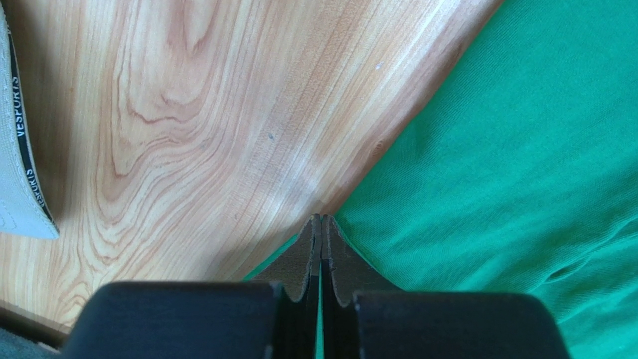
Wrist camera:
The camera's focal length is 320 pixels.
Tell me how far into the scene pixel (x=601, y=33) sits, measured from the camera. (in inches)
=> 4.3
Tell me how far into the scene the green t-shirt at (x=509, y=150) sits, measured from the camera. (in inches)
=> 5.2
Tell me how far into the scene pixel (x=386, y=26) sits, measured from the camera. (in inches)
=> 4.8
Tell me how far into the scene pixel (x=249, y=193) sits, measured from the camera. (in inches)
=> 6.6
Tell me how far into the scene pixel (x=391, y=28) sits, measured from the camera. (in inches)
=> 4.8
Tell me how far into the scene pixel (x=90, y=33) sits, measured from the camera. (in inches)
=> 5.3
